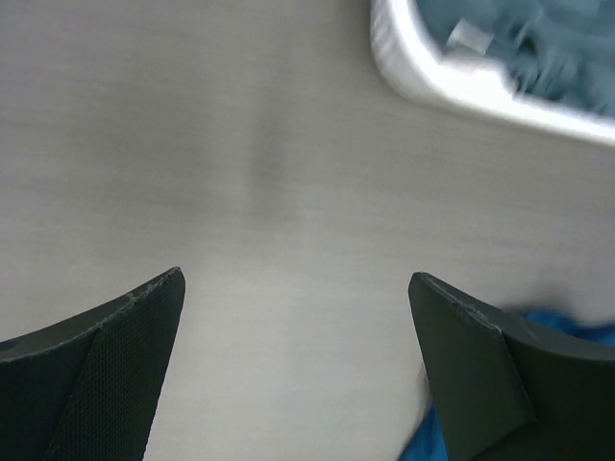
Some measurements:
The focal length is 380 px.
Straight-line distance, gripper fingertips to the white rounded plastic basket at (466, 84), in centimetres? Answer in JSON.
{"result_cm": 19.1}

